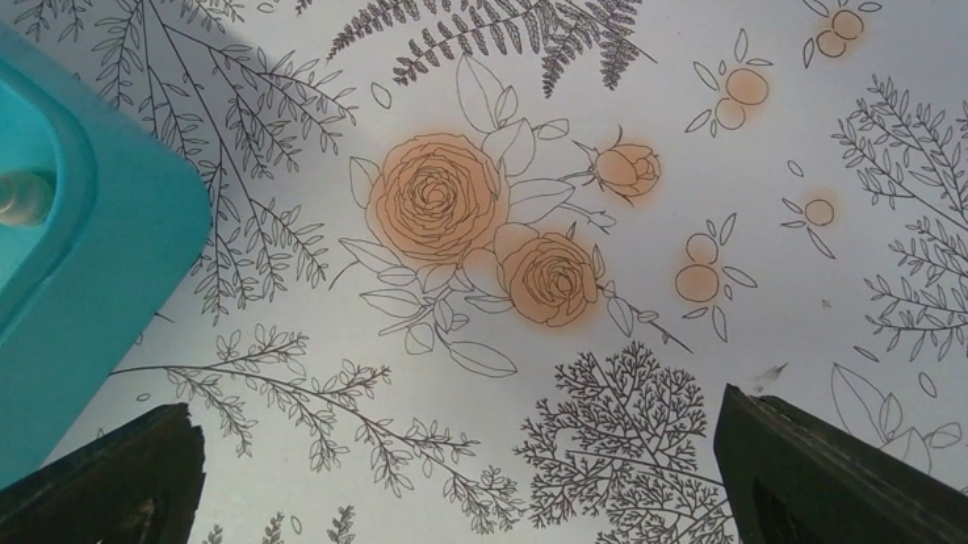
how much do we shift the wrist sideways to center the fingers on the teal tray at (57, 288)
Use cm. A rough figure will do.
Roughly 9cm left for the teal tray at (57, 288).
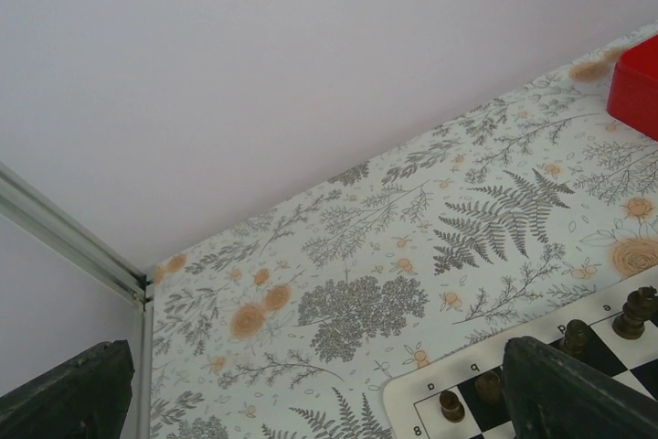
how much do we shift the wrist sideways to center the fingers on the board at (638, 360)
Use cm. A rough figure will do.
Roughly 23cm right for the board at (638, 360).
